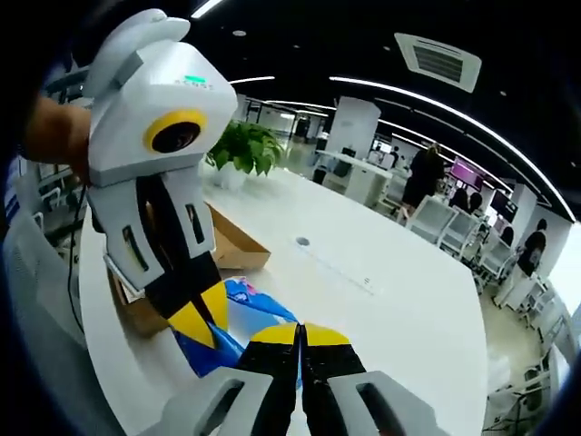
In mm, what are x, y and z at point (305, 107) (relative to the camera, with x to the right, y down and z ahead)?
(201, -3974, 5134)

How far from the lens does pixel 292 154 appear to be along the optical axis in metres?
5.039

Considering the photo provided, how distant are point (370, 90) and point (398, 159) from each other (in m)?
2.273

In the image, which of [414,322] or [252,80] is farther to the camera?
[252,80]

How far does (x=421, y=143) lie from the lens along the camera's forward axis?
15.509 ft

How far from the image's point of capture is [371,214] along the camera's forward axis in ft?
3.020

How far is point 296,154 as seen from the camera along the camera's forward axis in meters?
5.030

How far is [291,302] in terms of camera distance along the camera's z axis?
0.362 m

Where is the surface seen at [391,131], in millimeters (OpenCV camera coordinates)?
(2949, -3260, 4989)

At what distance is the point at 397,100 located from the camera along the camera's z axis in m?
3.628

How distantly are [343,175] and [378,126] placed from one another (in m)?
2.553

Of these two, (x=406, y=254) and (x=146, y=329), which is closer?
(x=146, y=329)

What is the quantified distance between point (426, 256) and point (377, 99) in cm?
537.9

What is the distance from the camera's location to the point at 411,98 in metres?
3.151

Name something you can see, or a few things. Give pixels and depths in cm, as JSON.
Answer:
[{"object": "blue pack", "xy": [237, 317], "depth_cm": 13.1}, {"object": "potted green plant", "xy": [244, 144], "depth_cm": 65.1}]

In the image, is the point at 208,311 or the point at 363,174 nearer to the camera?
the point at 208,311

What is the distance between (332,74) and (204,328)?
485.5 centimetres

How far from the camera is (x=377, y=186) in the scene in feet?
10.135
